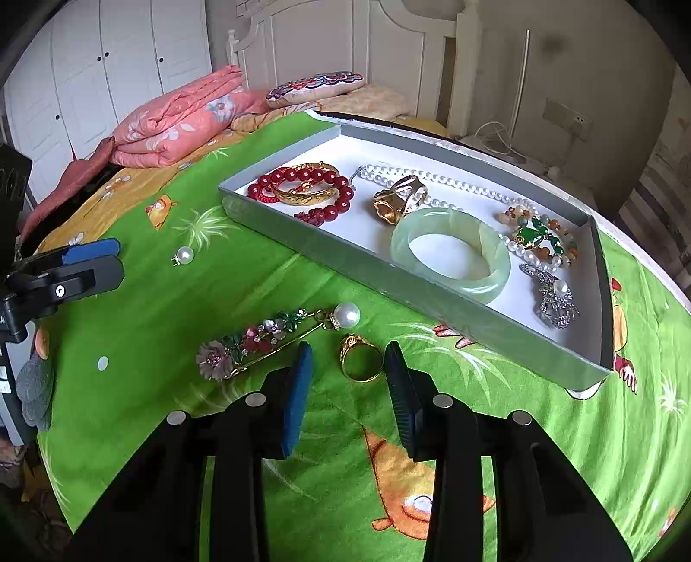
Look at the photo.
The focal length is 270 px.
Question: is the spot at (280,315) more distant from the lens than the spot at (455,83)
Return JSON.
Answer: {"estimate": false}

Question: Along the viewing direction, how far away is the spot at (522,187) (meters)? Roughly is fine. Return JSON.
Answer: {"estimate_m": 0.20}

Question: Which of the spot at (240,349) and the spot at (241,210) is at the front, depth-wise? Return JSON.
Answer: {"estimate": "spot at (240,349)"}

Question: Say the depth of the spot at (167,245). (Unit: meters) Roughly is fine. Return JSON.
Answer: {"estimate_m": 0.19}

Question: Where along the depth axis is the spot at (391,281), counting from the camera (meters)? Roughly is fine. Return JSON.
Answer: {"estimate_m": 0.14}

